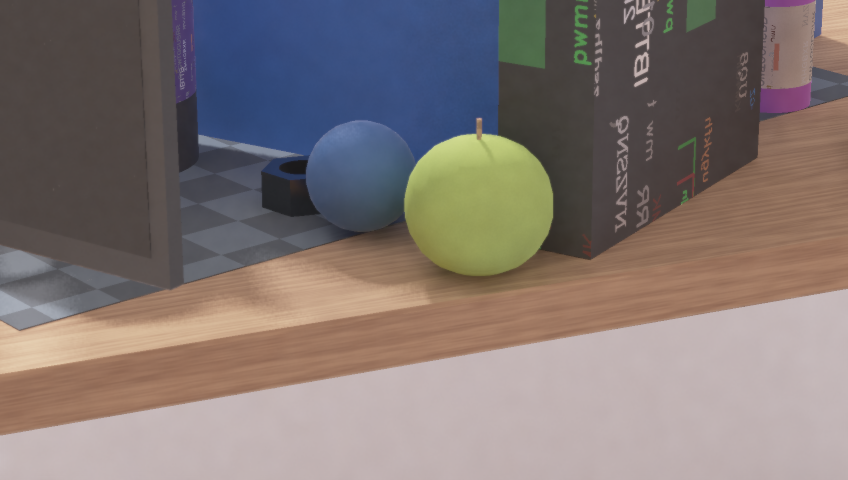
**Question:** Tell me how wide the ball is.
a: 29 millimetres b: 51 millimetres
**Answer:** b: 51 millimetres

**Question:** What's the distance from my viewpoint to the ball?
a: 409 millimetres b: 245 millimetres c: 680 millimetres d: 1133 millimetres
**Answer:** d: 1133 millimetres

